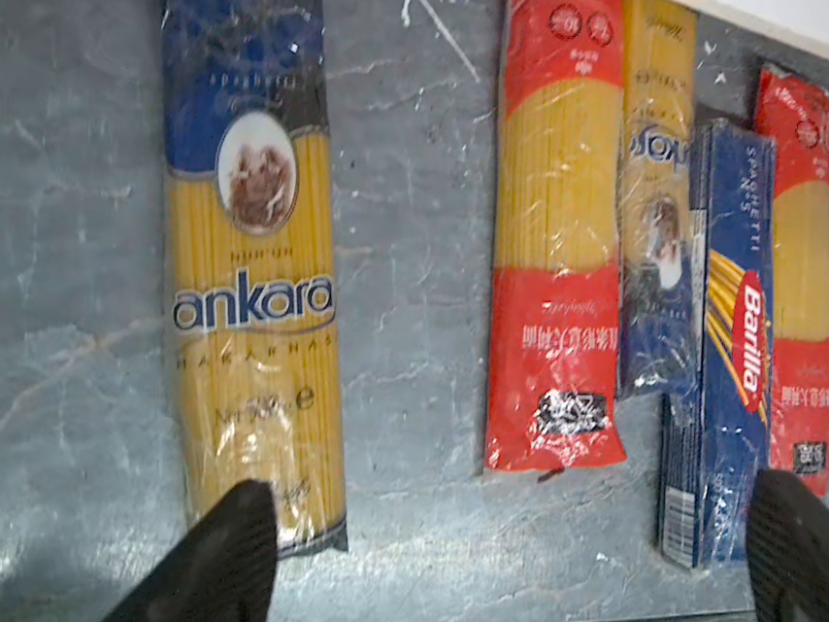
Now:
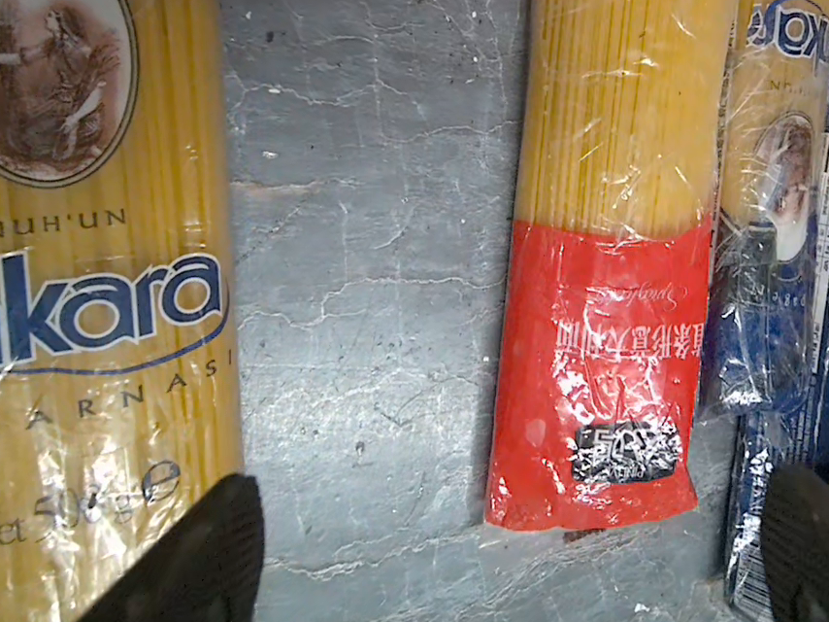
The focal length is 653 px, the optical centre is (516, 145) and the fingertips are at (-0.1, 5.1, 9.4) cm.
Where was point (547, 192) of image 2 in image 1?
[511, 248]
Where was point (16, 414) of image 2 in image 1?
[240, 352]
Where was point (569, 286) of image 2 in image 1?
[528, 303]
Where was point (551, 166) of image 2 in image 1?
[513, 232]
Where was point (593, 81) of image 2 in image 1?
[534, 180]
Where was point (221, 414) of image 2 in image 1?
[332, 369]
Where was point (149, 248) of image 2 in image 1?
[302, 269]
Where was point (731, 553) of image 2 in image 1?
[666, 520]
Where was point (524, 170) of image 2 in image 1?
[498, 237]
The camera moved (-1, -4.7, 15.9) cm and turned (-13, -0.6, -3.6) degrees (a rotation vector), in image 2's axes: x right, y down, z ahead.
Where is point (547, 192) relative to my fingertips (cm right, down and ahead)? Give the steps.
Same point in image 1: (511, 248)
Lens distortion: small, but non-square pixels can throw off triangulation
Estimated depth ≈ 23.1 cm
Right of the camera = (x − centre x) × depth / focal length = (547 − 516) × 23.1 / 653 = 1.1 cm
Down from the camera = (y − centre y) × depth / focal length = (192 − 145) × 23.1 / 653 = 1.7 cm
From the fingertips = (right, down, depth) − fingertips = (1.1, 1.7, 23.1) − (-0.1, 5.1, 9.4) = (1.2, -3.4, 13.7) cm
Is that point where the fingertips would close? no
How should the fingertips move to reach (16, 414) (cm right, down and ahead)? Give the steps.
Same point in image 1: (240, 352)
Lens distortion: small
Corrected for the turn = (240, 352) rotated by (13, 0.6, 3.6) degrees = (252, 181)
Disparity in x = 252 − 16 = 236 px
Pixels from centre = 252 − 516 = -264 px
Depth = (focal length × move right − pixels from centre × move ahead) / disparity = (653 × (-1) − (-264) × 15.9) / 236 = (-653 − (-4197.6)) / 236 = 3544.6 / 236 = 15.0 cm
Right of the camera ≈ -11.5 cm
Down from the camera ≈ 5.8 cm
From the fingertips = (right, down, depth) − fingertips = (-11.5, 5.8, 15.0) − (-0.1, 5.1, 9.4) = (-11.4, 0.7, 5.6) cm
Is that point where the fingertips would close? no
